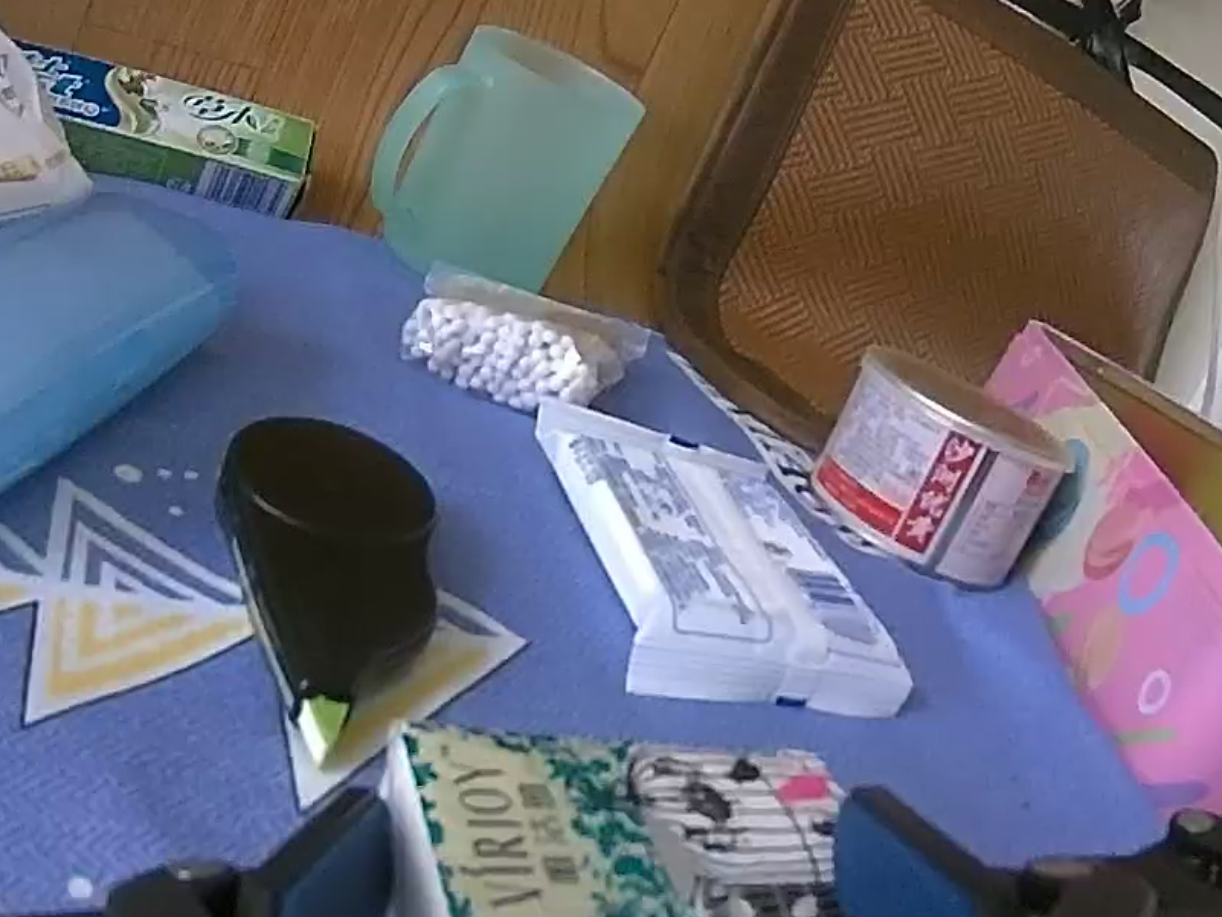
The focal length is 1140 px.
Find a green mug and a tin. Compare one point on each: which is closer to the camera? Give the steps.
Green mug: pixel (498, 171), depth: about 42.8 cm
Tin: pixel (940, 484), depth: about 36.8 cm
Compare the depths: 36.8 < 42.8
Closer: tin
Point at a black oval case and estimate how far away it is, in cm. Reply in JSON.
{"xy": [333, 551], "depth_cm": 21.4}
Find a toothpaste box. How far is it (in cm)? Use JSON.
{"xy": [180, 125], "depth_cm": 41.0}
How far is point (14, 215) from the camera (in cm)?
22.8
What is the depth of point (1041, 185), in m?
0.59
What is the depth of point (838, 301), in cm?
59.7
